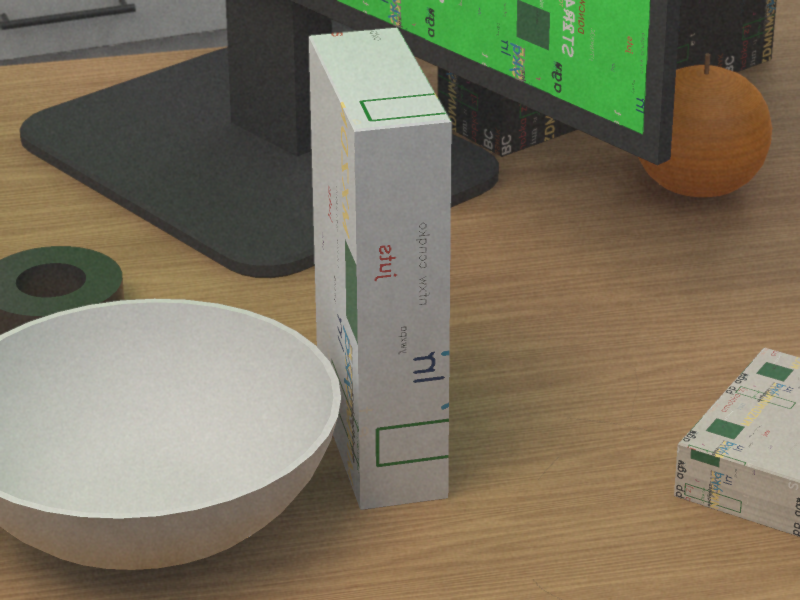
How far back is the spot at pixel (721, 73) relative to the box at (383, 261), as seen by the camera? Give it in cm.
26.8 centimeters
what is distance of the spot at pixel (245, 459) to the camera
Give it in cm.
91.6 centimeters
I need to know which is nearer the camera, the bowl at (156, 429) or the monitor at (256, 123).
the bowl
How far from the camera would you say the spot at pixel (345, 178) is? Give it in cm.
84.4 centimeters
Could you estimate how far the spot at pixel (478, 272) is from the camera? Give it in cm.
106.7 centimeters
